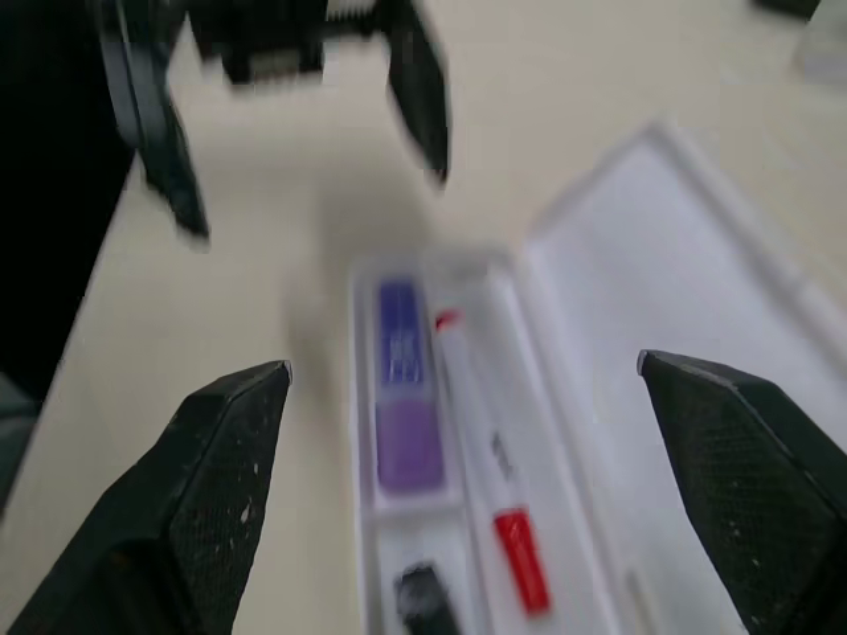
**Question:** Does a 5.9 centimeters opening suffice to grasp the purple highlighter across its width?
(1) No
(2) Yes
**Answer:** (2) Yes

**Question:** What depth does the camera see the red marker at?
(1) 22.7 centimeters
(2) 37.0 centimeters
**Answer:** (1) 22.7 centimeters

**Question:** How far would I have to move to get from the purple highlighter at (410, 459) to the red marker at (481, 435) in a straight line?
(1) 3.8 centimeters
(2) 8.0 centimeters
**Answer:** (1) 3.8 centimeters

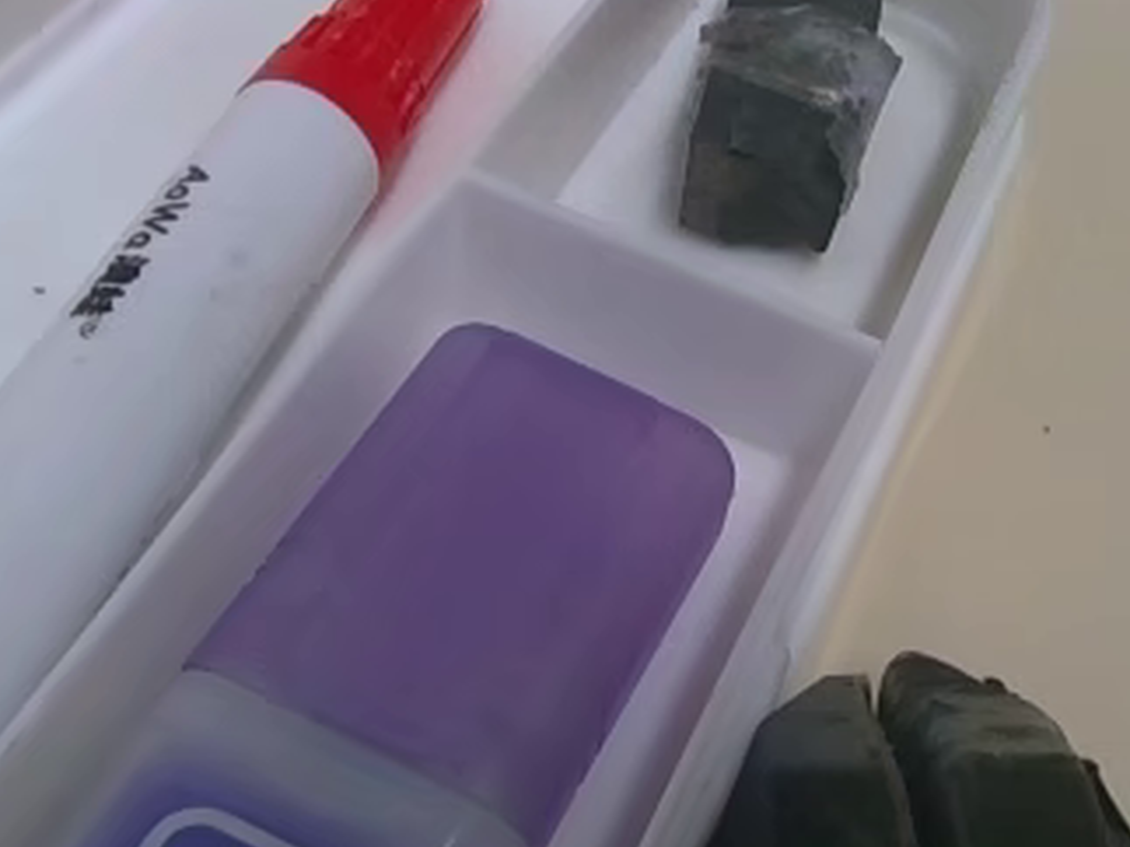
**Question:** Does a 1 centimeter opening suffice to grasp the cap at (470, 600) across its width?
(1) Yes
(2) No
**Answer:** (2) No

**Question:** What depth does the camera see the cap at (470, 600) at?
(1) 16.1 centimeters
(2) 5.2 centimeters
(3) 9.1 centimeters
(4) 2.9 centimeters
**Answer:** (3) 9.1 centimeters

